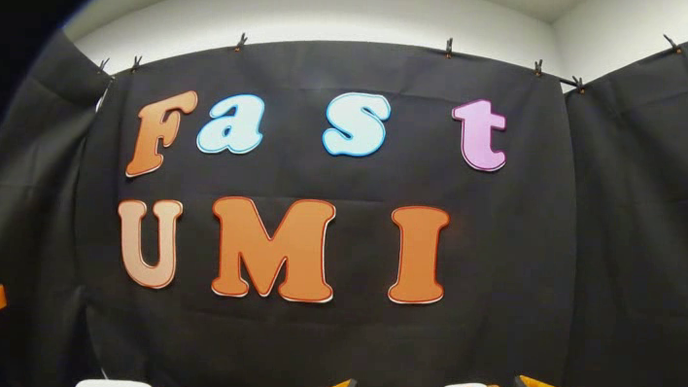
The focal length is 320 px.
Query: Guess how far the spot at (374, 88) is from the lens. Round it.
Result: 38 inches
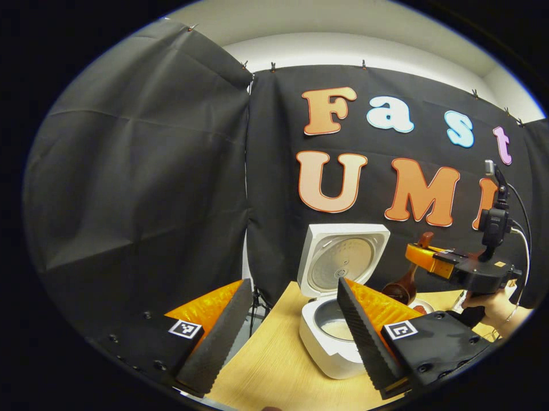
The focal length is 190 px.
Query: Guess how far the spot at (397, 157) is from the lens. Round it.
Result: 26 inches
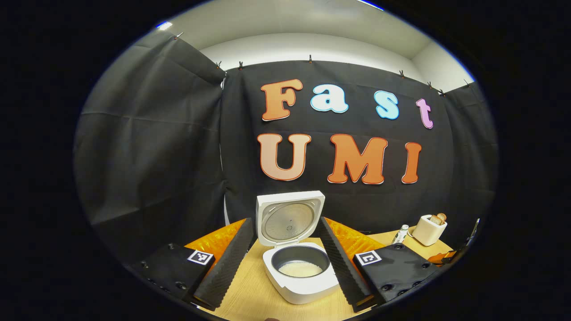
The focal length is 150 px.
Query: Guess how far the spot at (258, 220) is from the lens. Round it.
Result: 16 inches
